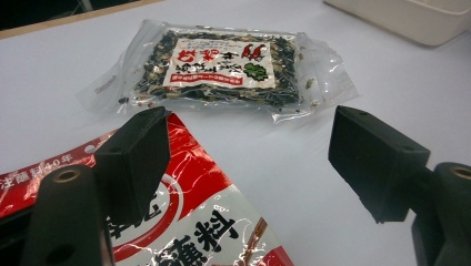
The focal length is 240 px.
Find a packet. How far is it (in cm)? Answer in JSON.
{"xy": [198, 67], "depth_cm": 27.3}
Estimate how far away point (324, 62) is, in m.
0.28
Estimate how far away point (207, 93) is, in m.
0.24
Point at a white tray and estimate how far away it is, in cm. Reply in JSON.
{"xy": [429, 20], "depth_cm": 32.7}
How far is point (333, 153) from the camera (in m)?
0.10
